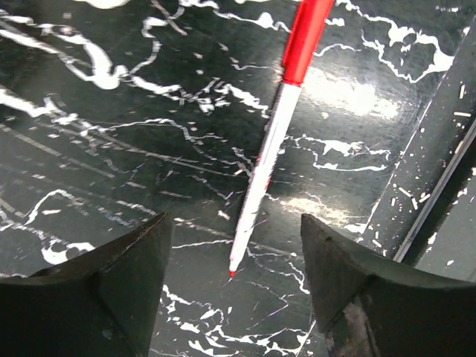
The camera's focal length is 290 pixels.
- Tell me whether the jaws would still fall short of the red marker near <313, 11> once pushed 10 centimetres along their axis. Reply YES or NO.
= NO
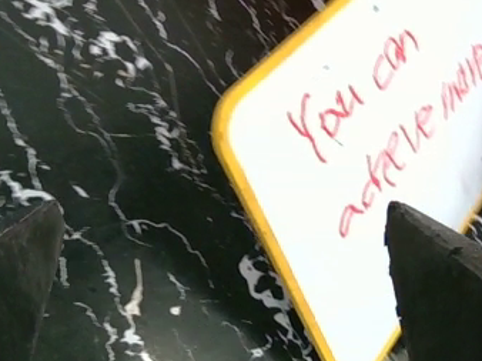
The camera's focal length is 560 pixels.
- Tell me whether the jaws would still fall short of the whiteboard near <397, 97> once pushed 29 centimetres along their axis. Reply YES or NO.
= NO
